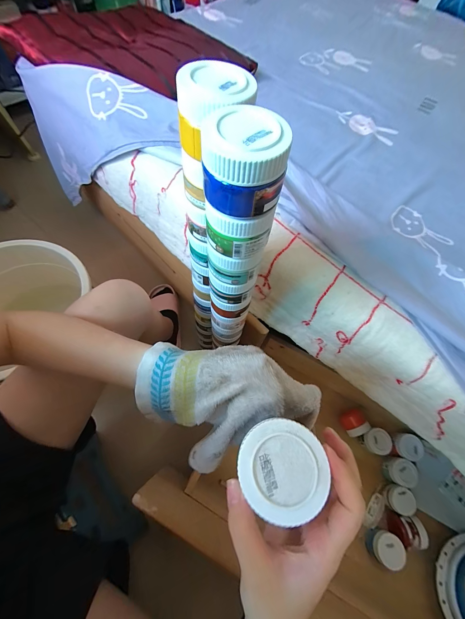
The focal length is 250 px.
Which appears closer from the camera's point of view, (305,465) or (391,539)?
(305,465)

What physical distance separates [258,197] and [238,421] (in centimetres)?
18.6

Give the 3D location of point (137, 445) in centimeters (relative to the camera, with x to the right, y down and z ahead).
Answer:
(-29.5, 42.3, 77.1)

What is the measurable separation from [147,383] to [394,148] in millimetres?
753

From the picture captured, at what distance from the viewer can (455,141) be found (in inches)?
24.44

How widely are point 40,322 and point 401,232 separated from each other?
596 millimetres

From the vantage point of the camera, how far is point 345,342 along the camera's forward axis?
1.411 feet

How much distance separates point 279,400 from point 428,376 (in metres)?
0.306

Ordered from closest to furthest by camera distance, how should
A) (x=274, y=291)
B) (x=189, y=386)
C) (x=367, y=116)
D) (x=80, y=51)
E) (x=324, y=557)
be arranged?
1. (x=324, y=557)
2. (x=189, y=386)
3. (x=274, y=291)
4. (x=80, y=51)
5. (x=367, y=116)

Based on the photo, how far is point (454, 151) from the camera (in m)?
0.606

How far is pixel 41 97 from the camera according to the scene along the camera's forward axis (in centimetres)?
58.9

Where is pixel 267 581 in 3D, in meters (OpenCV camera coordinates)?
(0.022, 0.172, 0.157)

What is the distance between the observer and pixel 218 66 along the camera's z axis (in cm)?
19.8

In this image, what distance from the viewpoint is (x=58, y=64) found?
0.491m

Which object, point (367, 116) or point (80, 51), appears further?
point (367, 116)

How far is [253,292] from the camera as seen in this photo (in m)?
0.499

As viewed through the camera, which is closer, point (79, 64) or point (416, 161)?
point (79, 64)

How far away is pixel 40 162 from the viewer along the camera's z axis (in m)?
1.070

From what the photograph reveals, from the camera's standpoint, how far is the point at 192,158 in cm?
22.4

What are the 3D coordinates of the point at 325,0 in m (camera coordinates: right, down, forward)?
(0.342, -1.138, 0.916)

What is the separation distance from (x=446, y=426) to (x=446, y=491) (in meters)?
0.380

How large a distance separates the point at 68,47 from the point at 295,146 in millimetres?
522

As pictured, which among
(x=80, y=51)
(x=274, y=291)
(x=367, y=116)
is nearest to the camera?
(x=274, y=291)
